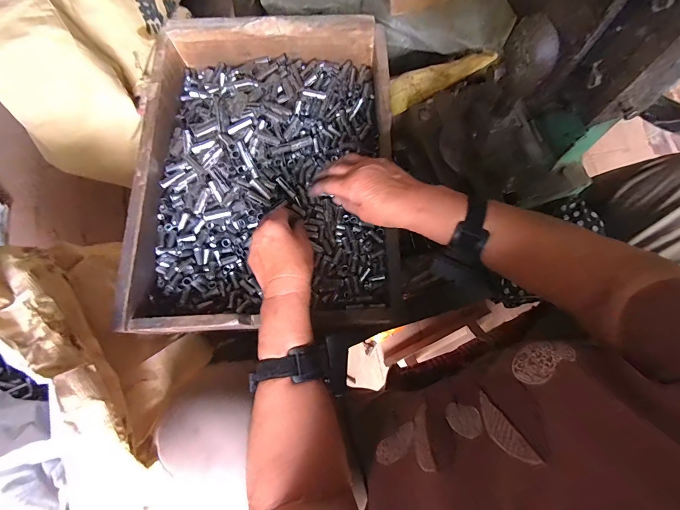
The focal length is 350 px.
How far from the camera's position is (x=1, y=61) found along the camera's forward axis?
1.968 ft

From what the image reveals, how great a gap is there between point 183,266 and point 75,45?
1.534 ft

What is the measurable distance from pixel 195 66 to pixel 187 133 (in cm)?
15.9

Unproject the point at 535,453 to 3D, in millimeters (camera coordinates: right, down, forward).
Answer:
(140, 142, 254)

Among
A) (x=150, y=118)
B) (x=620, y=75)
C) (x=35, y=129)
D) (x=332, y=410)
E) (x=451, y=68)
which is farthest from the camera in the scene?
(x=35, y=129)

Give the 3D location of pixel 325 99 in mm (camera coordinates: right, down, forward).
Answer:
(-23, -248, 556)

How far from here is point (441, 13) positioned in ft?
2.11

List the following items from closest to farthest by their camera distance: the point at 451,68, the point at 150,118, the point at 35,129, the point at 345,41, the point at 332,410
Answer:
1. the point at 332,410
2. the point at 150,118
3. the point at 345,41
4. the point at 451,68
5. the point at 35,129

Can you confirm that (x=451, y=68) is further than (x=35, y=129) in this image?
No

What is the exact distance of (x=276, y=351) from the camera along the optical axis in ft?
1.25

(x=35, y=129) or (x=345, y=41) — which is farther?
(x=35, y=129)

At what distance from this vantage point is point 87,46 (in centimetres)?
64.7

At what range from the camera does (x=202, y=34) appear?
0.52 metres

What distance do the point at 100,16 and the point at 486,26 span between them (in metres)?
0.72

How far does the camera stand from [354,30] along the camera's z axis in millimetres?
517

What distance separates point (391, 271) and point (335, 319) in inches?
3.85

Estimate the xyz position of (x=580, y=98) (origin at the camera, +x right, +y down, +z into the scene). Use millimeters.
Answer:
(230, -150, 330)

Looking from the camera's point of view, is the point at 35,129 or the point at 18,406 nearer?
the point at 18,406

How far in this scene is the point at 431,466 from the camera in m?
0.29

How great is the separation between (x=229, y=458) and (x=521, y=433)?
288 millimetres

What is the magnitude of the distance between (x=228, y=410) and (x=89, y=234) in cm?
85.1

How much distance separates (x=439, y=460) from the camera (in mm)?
295

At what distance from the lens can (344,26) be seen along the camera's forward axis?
511 millimetres
